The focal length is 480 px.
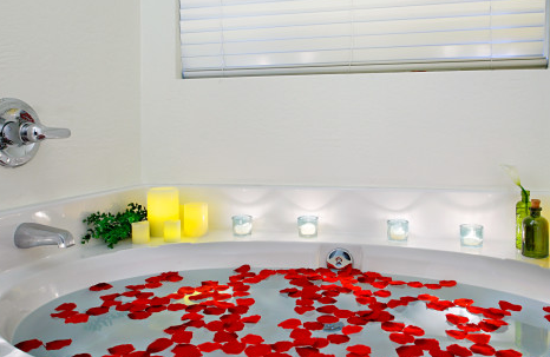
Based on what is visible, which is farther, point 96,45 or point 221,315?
point 96,45

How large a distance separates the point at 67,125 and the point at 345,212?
3.49 ft

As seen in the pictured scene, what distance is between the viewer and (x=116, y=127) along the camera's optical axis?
2.05 metres

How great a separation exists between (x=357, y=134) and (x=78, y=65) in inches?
42.4

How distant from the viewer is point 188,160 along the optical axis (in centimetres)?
214

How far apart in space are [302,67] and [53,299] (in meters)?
1.23

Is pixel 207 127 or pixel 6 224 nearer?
pixel 6 224

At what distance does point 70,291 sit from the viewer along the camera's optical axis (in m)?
1.52

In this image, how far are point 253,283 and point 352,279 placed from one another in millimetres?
316

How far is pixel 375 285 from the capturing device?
149cm

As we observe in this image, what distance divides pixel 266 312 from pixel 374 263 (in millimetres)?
516

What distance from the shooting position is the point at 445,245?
1.62m

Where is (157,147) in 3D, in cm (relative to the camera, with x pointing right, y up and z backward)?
(-51, 14, -218)

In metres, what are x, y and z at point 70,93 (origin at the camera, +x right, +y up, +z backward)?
(-0.73, 0.31, -1.81)

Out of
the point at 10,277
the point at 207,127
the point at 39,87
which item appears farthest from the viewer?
the point at 207,127

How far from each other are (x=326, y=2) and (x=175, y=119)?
82 cm

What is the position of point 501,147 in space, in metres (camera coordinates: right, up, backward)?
(0.84, 0.11, -1.70)

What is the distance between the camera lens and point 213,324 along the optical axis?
122cm

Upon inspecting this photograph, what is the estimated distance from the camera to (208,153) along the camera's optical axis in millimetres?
2100

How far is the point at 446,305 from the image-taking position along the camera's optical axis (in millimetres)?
1282

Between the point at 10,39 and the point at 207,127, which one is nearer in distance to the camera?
the point at 10,39

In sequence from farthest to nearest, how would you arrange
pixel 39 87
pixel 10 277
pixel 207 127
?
1. pixel 207 127
2. pixel 39 87
3. pixel 10 277

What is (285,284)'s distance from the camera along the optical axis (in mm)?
1536
